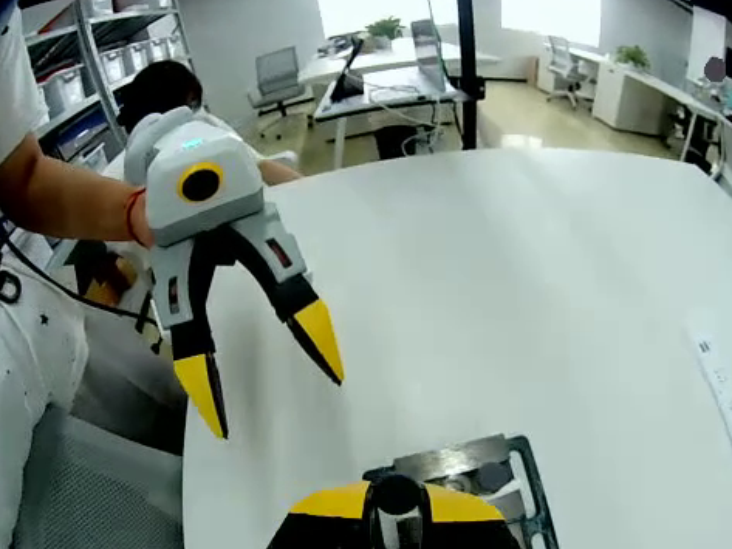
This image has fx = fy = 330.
Input: the small dark stopper @ [395, 497] further than 15 centimeters from cam
Output: no
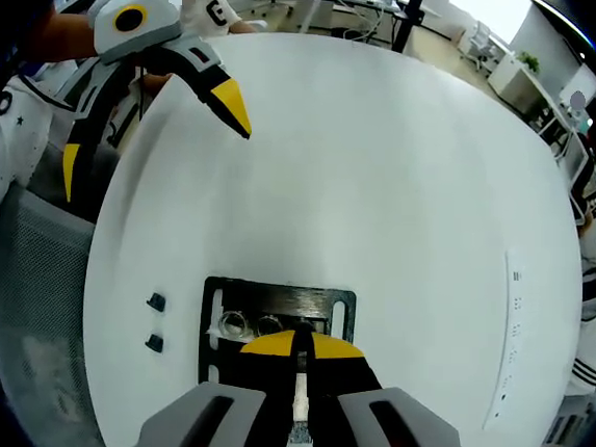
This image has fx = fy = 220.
Input: the dark vise @ [280, 304] further than 30 centimeters from cam
Output: no
